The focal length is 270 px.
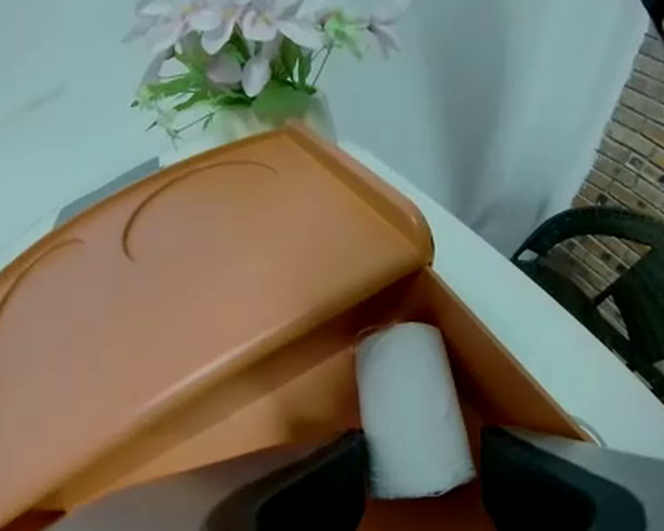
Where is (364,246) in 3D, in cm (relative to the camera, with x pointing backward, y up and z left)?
(-10.5, 0.7, -1.2)

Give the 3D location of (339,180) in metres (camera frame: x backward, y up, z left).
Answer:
(-0.133, 0.041, -0.002)

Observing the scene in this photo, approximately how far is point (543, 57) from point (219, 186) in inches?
35.69

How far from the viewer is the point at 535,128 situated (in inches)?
25.55

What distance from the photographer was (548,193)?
0.72 metres

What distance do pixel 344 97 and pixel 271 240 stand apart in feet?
1.45

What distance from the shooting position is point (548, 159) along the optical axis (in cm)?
65.3

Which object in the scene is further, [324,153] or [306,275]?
[324,153]

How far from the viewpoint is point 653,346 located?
35.0 centimetres

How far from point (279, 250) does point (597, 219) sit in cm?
79.7

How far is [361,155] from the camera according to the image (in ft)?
0.99

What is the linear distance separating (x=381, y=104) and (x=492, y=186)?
0.55m

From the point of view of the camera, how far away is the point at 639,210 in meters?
0.54

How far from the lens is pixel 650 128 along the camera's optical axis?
0.43m

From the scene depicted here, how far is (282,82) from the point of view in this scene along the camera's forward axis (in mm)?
212

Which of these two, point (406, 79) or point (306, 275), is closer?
point (306, 275)
